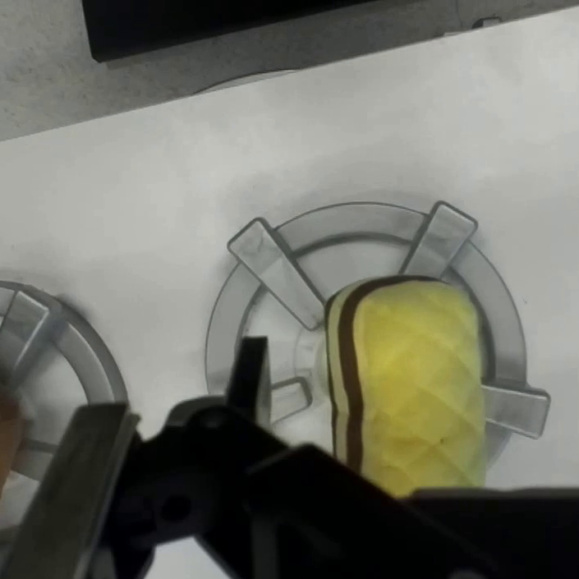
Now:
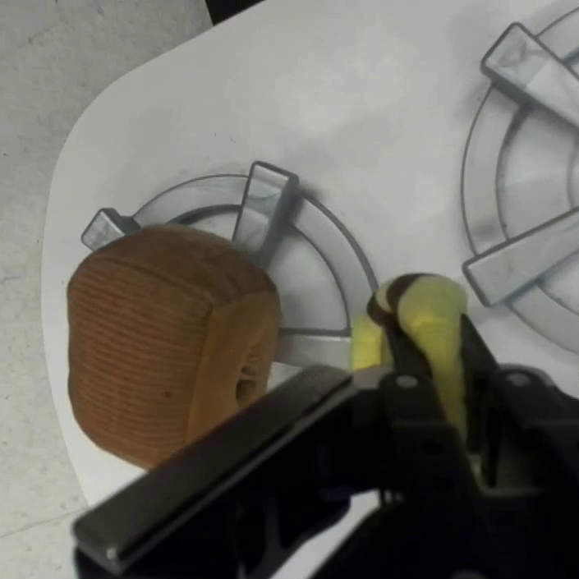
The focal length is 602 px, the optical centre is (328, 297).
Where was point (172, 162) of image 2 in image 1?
out of view
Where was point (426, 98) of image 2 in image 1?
[194, 248]
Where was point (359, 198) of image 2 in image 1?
[124, 325]
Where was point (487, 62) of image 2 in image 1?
[231, 246]
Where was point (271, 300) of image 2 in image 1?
[7, 427]
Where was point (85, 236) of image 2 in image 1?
out of view
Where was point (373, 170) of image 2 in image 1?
[139, 302]
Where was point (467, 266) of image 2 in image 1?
hidden
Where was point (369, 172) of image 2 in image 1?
[136, 304]
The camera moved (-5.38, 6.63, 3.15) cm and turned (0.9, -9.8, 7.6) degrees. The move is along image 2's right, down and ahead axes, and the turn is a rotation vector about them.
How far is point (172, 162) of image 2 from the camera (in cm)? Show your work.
Same point in image 1: out of view, so can't triangulate
Depth by eye ≈ 27.0 cm
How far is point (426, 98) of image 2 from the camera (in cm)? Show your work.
Same point in image 1: (194, 248)
Lens distortion: small
Without the rotation = (194, 248) rotated by (-0.9, 9.8, -7.6) degrees = (294, 270)
Disparity in y = 270 − 98 = 172 px
Pixels from centre = 270 − 297 = -27 px
Depth = (focal length × move down − pixels from centre × move ahead) ÷ disparity = (602 × 6.63 − (-27) × 3.15) ÷ 172 = (3991.26 − (-85.05)) ÷ 172 = 4076.31 ÷ 172 = 23.7 cm
